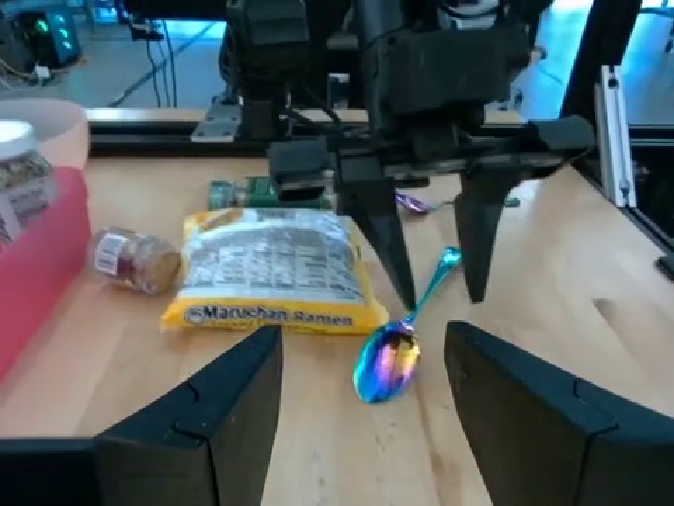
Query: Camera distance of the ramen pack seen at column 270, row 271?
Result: About 11.5 inches.
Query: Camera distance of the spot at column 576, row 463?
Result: About 2.4 inches.
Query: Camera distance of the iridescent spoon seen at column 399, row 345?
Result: About 10.5 inches.
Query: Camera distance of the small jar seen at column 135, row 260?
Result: About 12.2 inches.
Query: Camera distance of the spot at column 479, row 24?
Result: About 10.0 inches.
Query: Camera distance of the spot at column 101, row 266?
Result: About 12.3 inches.
